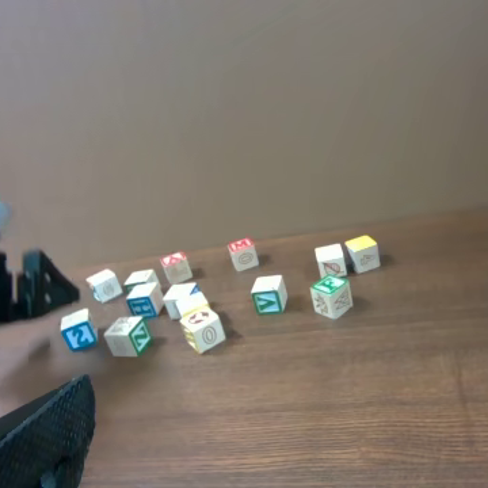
approach-axis distance from the fingertips to the green-faced cube @ (330, 290)	30cm
the pale cube @ (199, 324) camera distance	42cm
gripper tip distance to the football cube @ (128, 338)	39cm
lateral correction for the pale cube @ (199, 324)	left
